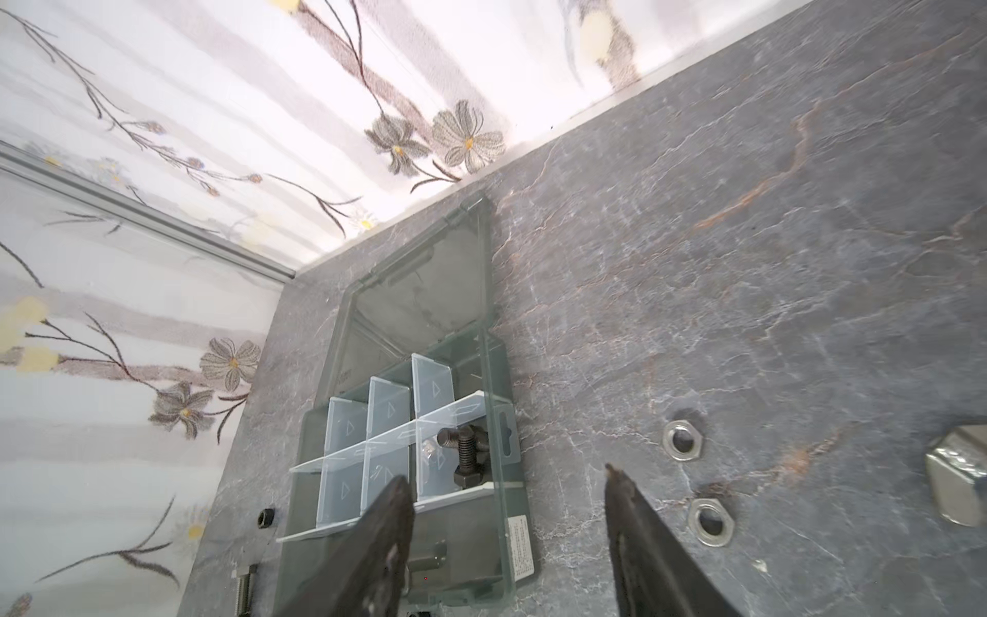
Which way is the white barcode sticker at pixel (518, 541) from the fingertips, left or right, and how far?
Right by 1.1 cm.
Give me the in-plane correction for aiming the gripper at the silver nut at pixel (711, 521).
Right by 12.9 cm; down by 12.7 cm.
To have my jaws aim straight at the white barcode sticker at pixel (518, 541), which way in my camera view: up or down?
Down.
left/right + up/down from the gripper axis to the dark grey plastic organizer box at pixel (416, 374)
Left by 8.4 cm; down by 12.8 cm.
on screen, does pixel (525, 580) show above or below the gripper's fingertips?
Below.
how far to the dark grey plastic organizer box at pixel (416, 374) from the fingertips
Roughly 26.1 cm.
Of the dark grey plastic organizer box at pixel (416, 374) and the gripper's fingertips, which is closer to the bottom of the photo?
The gripper's fingertips.
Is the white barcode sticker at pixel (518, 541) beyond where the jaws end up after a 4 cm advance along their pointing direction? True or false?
True.
